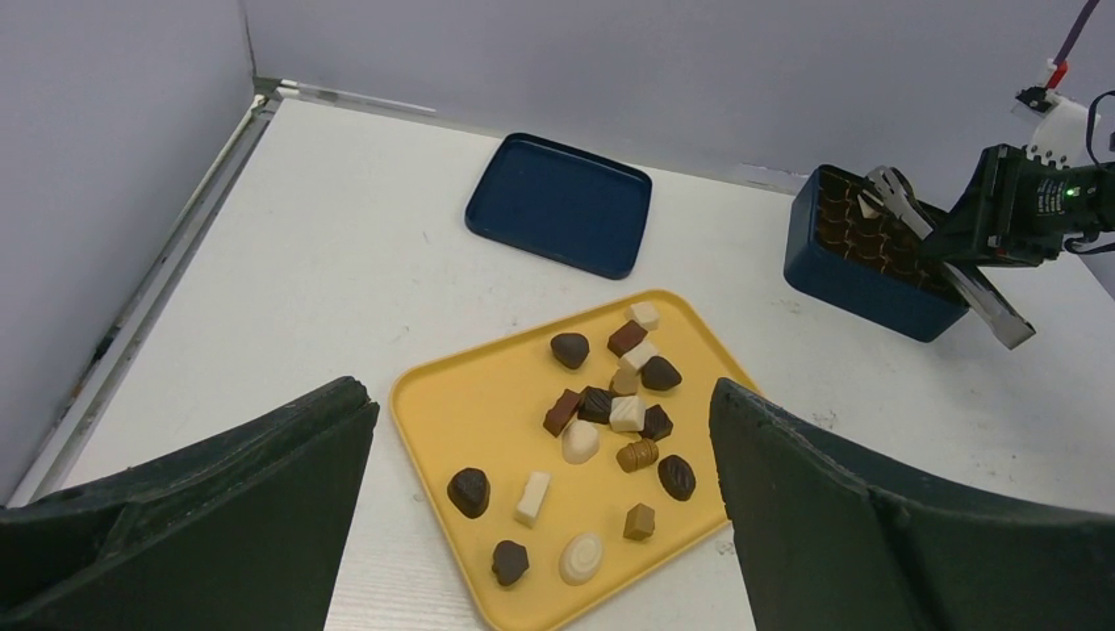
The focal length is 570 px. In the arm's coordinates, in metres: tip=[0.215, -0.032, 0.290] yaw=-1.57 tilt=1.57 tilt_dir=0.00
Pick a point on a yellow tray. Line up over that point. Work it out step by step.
Yellow tray: at (470, 400)
Going straight down, the gripper lands at: (451, 621)
Offset right in the picture ≈ -0.006 m (measured in the arm's xy plane; from this camera angle, the point appears right of the landing spot)
Offset up in the picture ≈ 0.163 m
Picture right, in the arm's axes = (cos(yaw), sin(yaw)) = (cos(-1.57), sin(-1.57)) = (0.001, -1.000)
Picture up, in the arm's axes = (-sin(yaw), cos(yaw)) = (1.000, 0.001)
Move = offset right · picture right + offset up · picture up = -0.006 · (0.001, -1.000) + 0.163 · (1.000, 0.001) = (0.163, 0.006) m
Target = tip + move = (0.215, -0.032) + (0.163, 0.006) = (0.378, -0.026) m
Length of the move = √(0.163² + 0.006²) = 0.163 m
Lined up already (within 0.02 m)? 0.163 ≥ 0.02, so no
